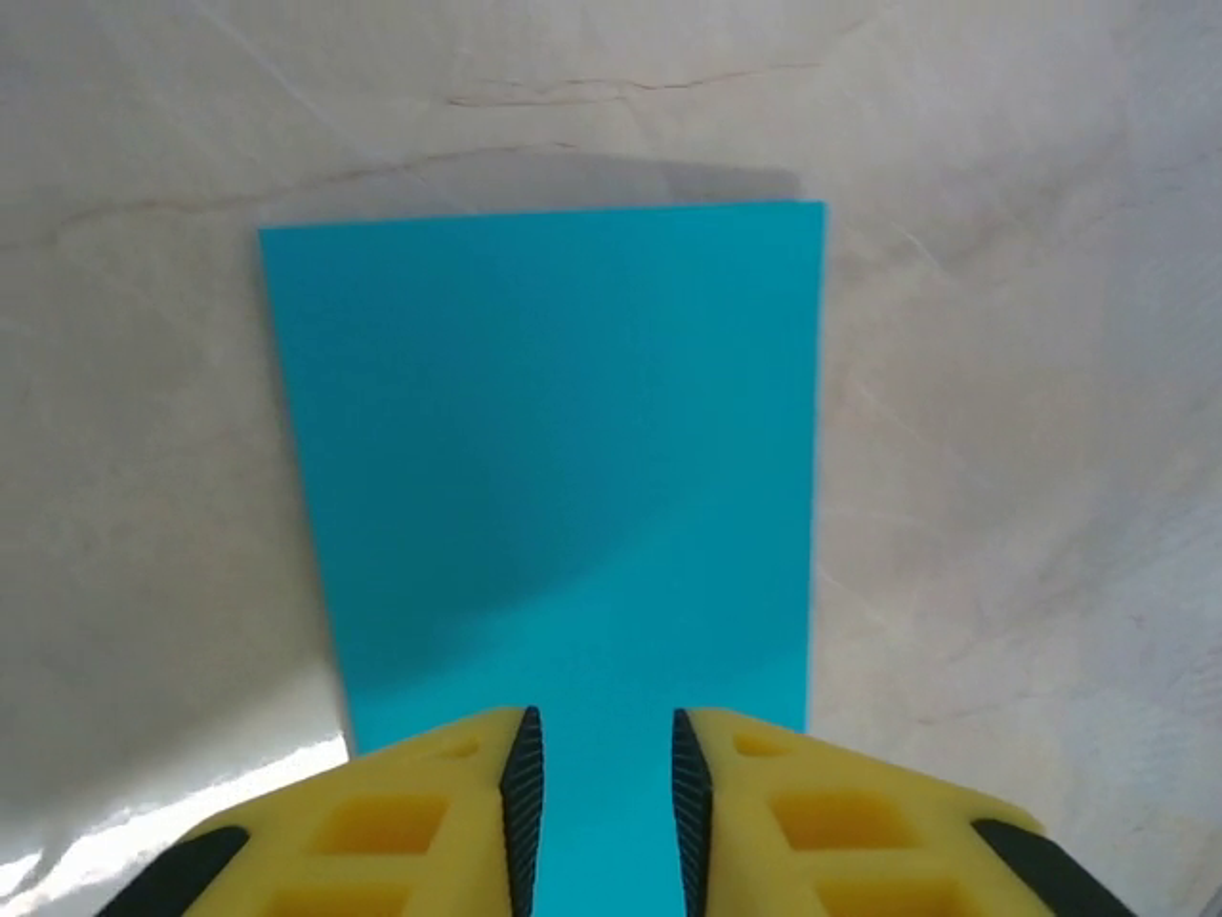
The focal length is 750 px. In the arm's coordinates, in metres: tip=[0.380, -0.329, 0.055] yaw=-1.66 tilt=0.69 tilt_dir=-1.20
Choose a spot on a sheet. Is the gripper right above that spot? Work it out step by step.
Sheet: pixel (556, 459)
Going straight down, the gripper lands at: (488, 659)
Gap right in the image ≈ 0.012 m
Gap up in the image ≈ 0.030 m
Image right, in the arm's axes = (cos(yaw), sin(yaw)) = (cos(-1.66), sin(-1.66)) = (-0.089, -0.996)
Image up, in the arm's axes = (-sin(yaw), cos(yaw)) = (0.996, -0.089)
Move = gap right × image right + gap up × image up = 0.012 × (-0.089, -0.996) + 0.030 × (0.996, -0.089) = (0.029, -0.015) m
New position = tip + move = (0.380, -0.329) + (0.029, -0.015) = (0.409, -0.344) m
Distance to move = √(0.029² + (-0.015)²) = 0.033 m
Lined up (within 0.02 m)? 0.033 ≥ 0.02, so no
